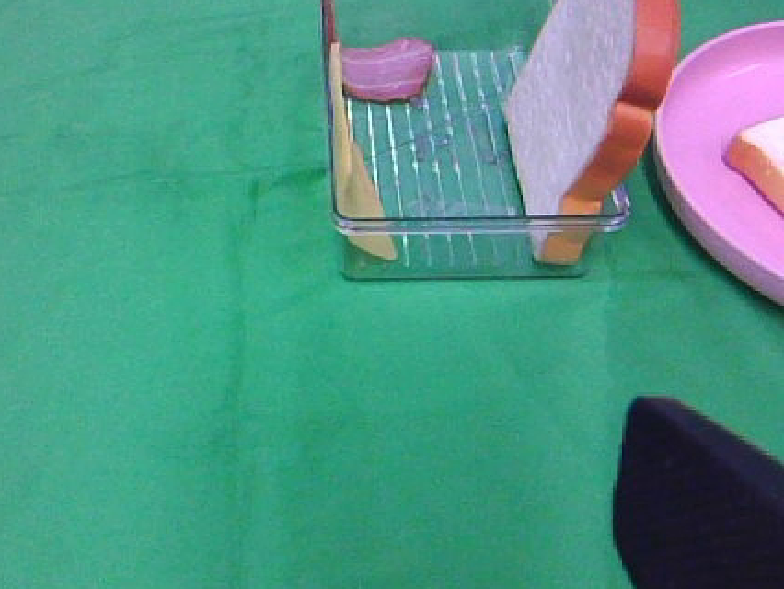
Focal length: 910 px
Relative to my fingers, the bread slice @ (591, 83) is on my right.
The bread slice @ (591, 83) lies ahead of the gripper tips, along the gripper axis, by 29.0 cm.
